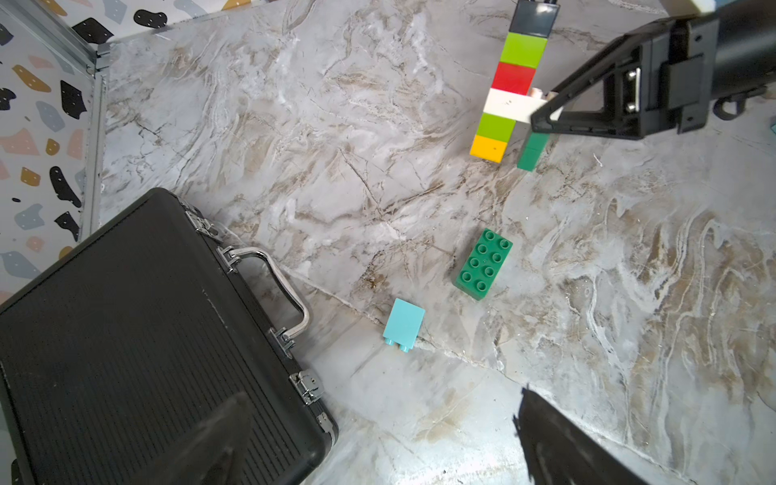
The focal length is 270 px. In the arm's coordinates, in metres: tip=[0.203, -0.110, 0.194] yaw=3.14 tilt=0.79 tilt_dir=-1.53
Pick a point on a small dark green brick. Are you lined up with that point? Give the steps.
Small dark green brick: pixel (532, 154)
Spot straight below the gripper: (391, 369)
Error right in the picture ≈ 0.145 m
Error up in the picture ≈ 0.190 m
Picture right, in the arm's axes = (cos(yaw), sin(yaw)) = (cos(3.14), sin(3.14)) = (-1.000, 0.002)
Picture up, in the arm's axes = (-sin(yaw), cos(yaw)) = (-0.002, -1.000)
Move = error right · picture right + error up · picture up = 0.145 · (-1.000, 0.002) + 0.190 · (-0.002, -1.000) = (-0.145, -0.190) m
New position = tip + move = (0.203, -0.110) + (-0.145, -0.190) = (0.058, -0.300) m
Length of the move = √((-0.145)² + (-0.190)²) = 0.239 m
Lined up (within 0.02 m)? 0.239 ≥ 0.02, so no
